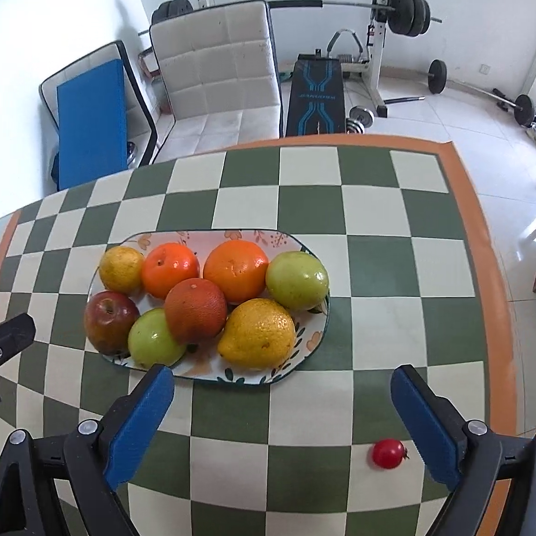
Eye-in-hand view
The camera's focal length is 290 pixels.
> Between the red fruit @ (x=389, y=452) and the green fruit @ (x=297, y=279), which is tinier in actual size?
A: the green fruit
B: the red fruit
B: the red fruit
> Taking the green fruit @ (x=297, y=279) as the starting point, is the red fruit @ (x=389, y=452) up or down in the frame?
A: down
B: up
A: down
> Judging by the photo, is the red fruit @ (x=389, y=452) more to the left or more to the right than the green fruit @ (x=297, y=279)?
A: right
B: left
A: right
